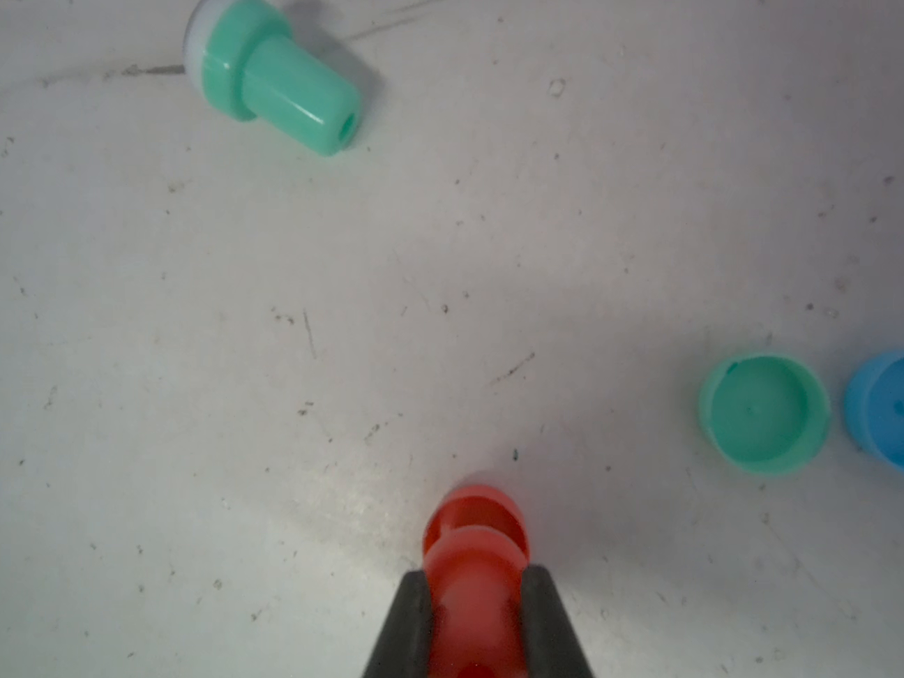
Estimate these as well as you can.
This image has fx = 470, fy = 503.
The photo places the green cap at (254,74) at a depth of 0.11 meters.
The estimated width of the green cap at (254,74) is 0.02 meters.
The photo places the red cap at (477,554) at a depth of 0.09 meters.
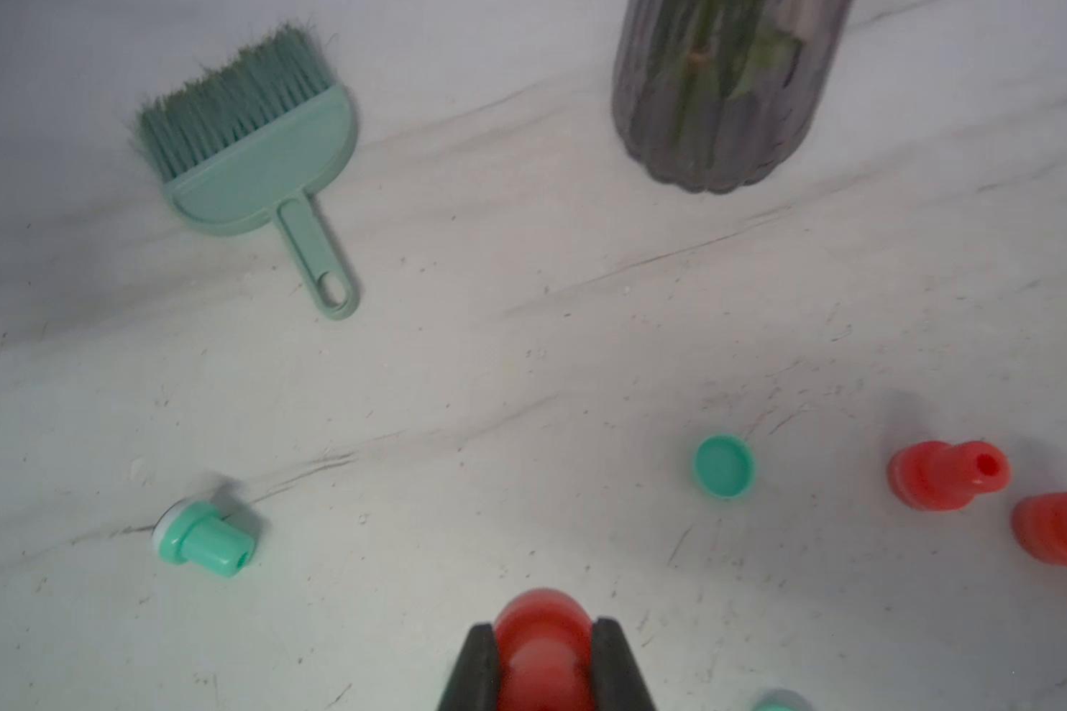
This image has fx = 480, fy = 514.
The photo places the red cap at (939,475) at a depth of 0.19 meters.
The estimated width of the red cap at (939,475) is 0.03 meters.
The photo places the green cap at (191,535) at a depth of 0.21 meters.
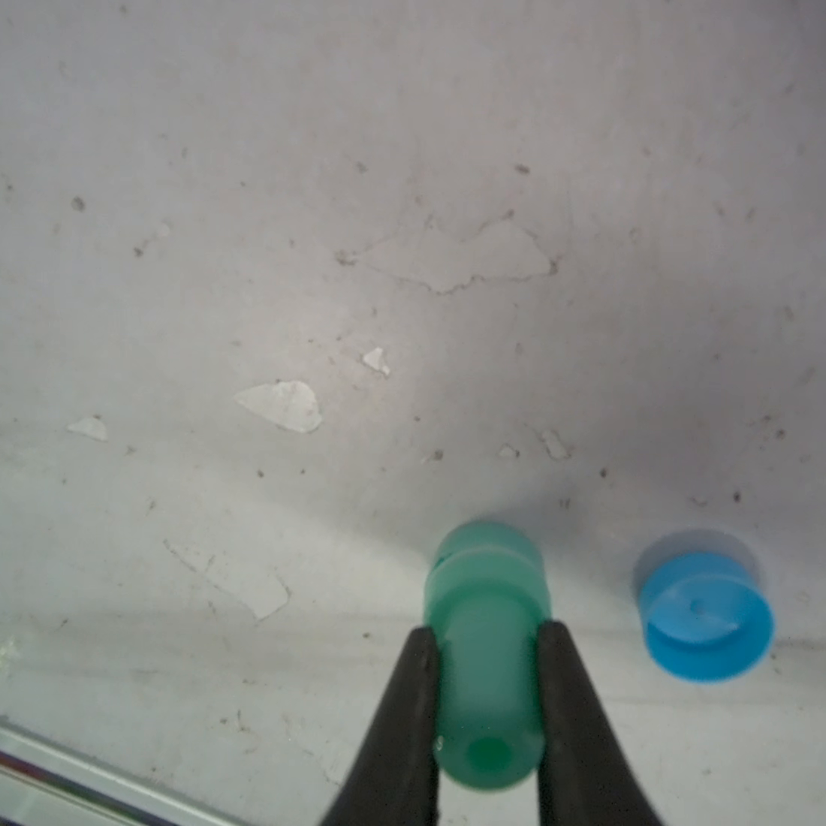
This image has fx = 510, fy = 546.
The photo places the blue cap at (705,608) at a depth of 0.11 meters.
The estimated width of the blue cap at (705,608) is 0.03 meters.
